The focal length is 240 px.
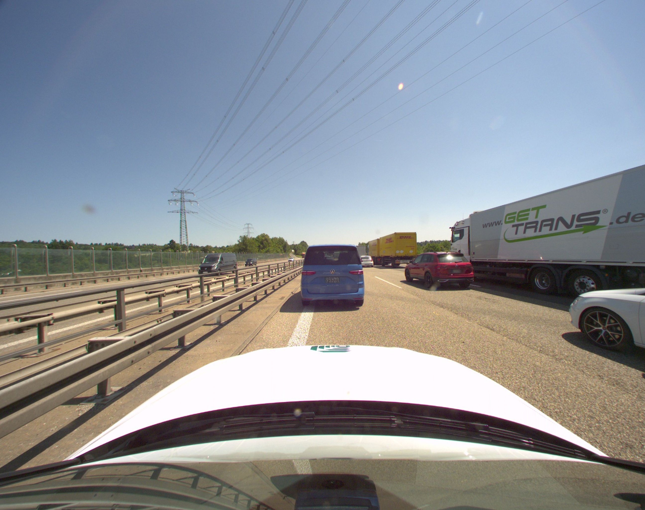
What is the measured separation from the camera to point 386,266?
31.7 meters

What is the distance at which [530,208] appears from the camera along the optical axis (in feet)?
30.3

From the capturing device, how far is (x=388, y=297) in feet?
28.2

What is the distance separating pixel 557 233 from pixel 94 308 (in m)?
13.0

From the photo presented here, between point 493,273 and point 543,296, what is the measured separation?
3.71m

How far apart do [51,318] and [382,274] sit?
58.9ft

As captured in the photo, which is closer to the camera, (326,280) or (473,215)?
(326,280)

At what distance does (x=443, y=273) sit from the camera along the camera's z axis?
10293mm

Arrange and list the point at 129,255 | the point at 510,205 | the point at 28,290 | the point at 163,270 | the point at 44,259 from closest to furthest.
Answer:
the point at 510,205 < the point at 28,290 < the point at 44,259 < the point at 129,255 < the point at 163,270

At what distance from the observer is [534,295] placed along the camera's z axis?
8563 mm

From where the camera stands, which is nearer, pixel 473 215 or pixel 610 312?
pixel 610 312

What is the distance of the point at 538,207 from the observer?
896cm

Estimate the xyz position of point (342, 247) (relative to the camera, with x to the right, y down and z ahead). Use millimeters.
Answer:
(432, -171, 6888)

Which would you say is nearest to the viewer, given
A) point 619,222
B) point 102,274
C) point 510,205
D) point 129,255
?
point 619,222

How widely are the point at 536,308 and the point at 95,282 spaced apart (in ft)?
113

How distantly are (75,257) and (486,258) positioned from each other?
33.5 meters

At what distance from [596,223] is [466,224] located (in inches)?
262

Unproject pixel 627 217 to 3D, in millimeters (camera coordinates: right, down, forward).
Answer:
(7801, -917, 6258)

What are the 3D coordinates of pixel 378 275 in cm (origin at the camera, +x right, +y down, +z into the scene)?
(385, 162, 1822)

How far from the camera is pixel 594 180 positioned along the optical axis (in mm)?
7040

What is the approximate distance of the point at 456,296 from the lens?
8625mm

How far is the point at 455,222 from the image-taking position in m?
14.7

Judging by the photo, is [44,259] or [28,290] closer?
[28,290]
